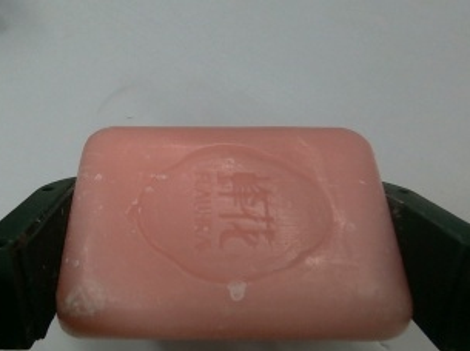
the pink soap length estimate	7cm.
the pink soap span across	5cm.
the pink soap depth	7cm.
